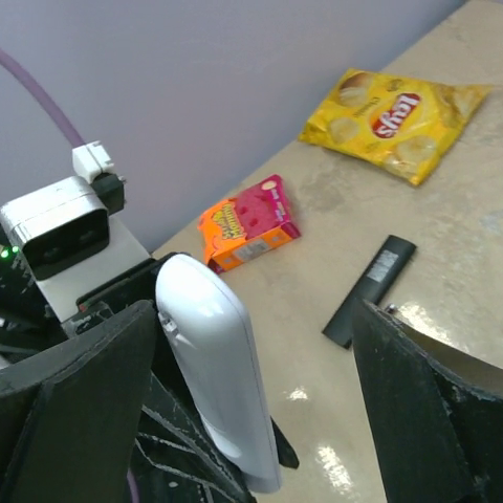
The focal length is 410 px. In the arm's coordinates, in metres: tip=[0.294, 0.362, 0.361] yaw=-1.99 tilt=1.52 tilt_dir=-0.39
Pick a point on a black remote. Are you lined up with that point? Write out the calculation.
Black remote: at (397, 250)
Spot straight below the gripper: (251, 307)
Error right in the image: about 0.025 m
Error up in the image: about 0.228 m
Image right, in the arm's axes = (cos(yaw), sin(yaw)) = (cos(-1.99), sin(-1.99)) = (-0.407, -0.913)
Image up, in the arm's axes = (-sin(yaw), cos(yaw)) = (0.913, -0.407)
Move = error right * image right + error up * image up = 0.025 * (-0.407, -0.913) + 0.228 * (0.913, -0.407) = (0.198, -0.116) m
New position = tip + move = (0.294, 0.362) + (0.198, -0.116) = (0.492, 0.246) m
Distance to move = sqrt(0.198^2 + (-0.116)^2) = 0.229 m
Lined up (within 0.02 m)? 0.229 >= 0.02, so no
